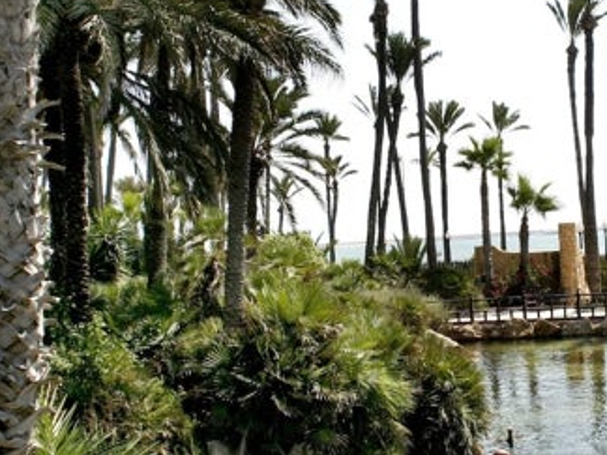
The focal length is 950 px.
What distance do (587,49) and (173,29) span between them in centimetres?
3135

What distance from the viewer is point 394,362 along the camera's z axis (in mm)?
15420

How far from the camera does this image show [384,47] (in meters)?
43.6

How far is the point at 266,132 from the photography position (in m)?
31.3

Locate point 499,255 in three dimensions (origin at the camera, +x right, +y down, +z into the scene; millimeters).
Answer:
(9087, 1303, 43644)

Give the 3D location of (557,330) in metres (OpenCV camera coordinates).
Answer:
(9.08, 3.69, 33.42)

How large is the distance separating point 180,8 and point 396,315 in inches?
301

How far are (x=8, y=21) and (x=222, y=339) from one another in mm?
8585

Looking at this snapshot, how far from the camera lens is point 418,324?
19.1 meters

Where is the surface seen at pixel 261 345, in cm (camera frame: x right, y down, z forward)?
(-63, 178, 1447)

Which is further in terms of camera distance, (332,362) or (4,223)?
(332,362)

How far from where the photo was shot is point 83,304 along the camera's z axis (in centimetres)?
1525

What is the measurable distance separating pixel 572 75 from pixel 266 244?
26387mm

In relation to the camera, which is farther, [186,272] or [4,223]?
[186,272]

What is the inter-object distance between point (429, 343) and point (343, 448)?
10.5 ft

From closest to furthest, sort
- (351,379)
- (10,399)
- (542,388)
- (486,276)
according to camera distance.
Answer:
1. (10,399)
2. (351,379)
3. (542,388)
4. (486,276)

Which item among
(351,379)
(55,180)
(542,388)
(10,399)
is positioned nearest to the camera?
(10,399)

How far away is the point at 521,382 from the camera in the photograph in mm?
24482

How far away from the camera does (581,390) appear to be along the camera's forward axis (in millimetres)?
22606

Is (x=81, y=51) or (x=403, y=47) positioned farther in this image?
(x=403, y=47)

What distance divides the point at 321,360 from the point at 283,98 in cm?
2035

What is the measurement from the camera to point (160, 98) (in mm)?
16176

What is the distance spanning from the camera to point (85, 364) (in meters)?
13.5
